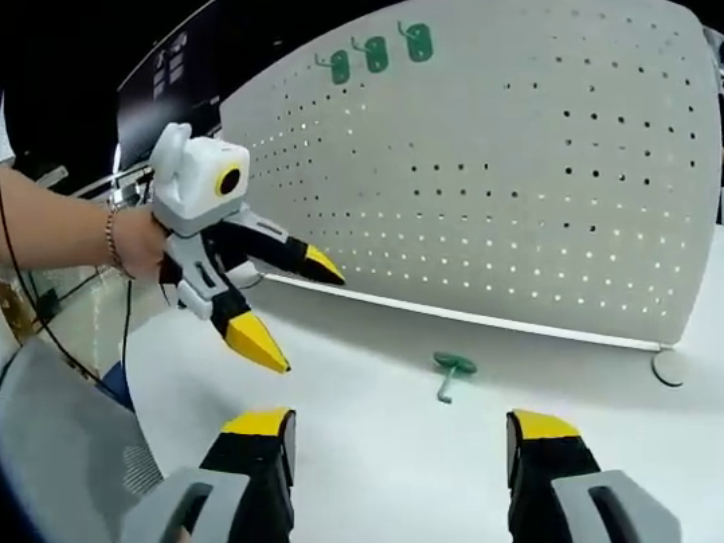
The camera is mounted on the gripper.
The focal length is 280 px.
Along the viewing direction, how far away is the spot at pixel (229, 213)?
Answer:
About 22.8 centimeters
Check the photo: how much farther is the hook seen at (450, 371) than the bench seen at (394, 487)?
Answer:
About 8.7 centimeters
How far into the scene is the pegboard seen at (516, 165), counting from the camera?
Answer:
About 21.6 centimeters
